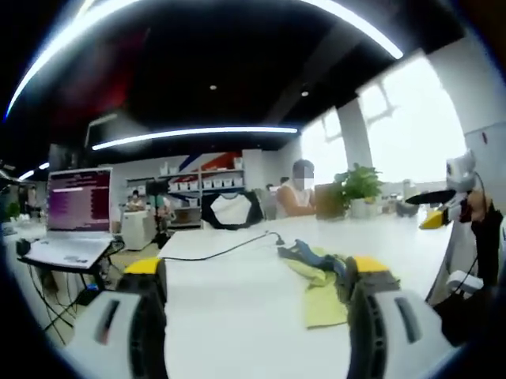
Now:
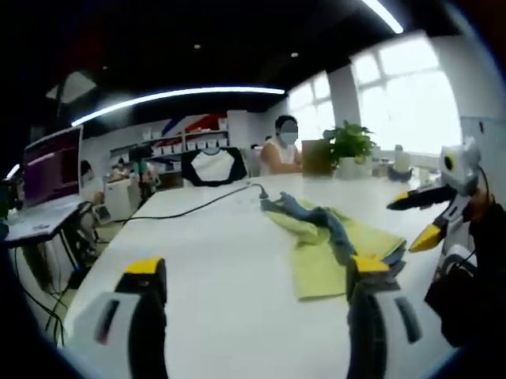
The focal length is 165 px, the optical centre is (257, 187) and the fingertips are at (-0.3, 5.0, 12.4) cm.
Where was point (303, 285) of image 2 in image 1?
[310, 317]
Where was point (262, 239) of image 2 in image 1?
[278, 283]
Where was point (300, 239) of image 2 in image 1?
[310, 283]
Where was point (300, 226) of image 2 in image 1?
[310, 272]
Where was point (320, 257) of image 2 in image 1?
[326, 296]
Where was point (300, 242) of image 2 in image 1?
[310, 285]
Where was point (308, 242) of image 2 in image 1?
[317, 285]
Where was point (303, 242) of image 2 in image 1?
[312, 285]
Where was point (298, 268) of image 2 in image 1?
[307, 305]
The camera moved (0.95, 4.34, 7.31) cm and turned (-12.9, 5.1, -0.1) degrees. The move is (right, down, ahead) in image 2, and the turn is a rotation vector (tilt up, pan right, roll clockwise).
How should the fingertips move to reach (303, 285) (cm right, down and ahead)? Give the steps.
Match in image 1: (310, 317)
Lens distortion: too large to triangulate
Depth ~ 18.6 cm
Right of the camera ~ 6.1 cm
Down from the camera ~ 13.1 cm
From the fingertips = (right, down, depth) - fingertips = (6.1, 13.1, 18.6) - (-0.3, 5.0, 12.4) = (6.4, 8.1, 6.2) cm
Between the fingers? no
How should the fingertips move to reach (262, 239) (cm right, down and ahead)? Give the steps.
Match in image 1: (278, 283)
Lens distortion: too large to triangulate
Depth ~ 33.1 cm
Right of the camera ~ 0.9 cm
Down from the camera ~ 10.9 cm
From the fingertips = (right, down, depth) - fingertips = (0.9, 10.9, 33.1) - (-0.3, 5.0, 12.4) = (1.2, 5.9, 20.7) cm
Between the fingers? no
